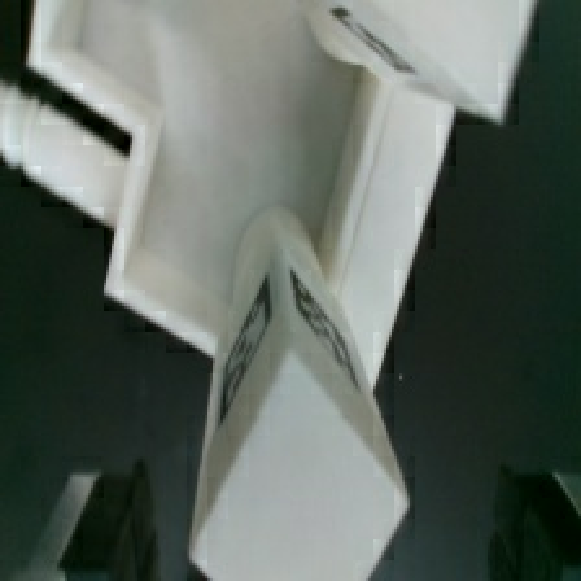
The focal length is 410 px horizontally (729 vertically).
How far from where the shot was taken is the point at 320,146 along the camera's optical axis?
0.152 m

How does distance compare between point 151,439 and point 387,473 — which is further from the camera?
point 151,439

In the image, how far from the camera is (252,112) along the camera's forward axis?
14.8 cm

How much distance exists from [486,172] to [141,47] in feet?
0.435

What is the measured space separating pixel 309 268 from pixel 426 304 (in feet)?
0.223

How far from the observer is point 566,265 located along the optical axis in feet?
0.576

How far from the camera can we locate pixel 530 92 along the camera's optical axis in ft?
0.527

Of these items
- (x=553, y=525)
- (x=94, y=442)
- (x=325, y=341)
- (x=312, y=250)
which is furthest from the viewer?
(x=94, y=442)

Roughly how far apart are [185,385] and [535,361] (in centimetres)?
15.2

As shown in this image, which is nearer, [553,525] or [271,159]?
[553,525]

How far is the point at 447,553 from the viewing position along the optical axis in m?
0.196

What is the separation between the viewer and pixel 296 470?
3.02 inches

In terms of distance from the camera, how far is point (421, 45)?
6.7 cm

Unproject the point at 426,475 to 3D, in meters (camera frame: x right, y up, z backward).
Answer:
(0.060, -0.049, -0.187)

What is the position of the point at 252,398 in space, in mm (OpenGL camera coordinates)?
(-8, -12, -79)

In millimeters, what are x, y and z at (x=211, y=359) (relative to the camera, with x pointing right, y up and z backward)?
(-34, -17, -167)

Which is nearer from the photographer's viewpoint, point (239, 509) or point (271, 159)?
point (239, 509)

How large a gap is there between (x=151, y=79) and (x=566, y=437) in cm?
20.0

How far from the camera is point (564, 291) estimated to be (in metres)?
0.178

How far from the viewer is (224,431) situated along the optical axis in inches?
3.44

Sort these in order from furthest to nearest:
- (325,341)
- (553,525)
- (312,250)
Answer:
(312,250) > (325,341) > (553,525)

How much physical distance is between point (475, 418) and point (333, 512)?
0.129 metres

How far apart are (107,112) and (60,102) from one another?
0.119 feet
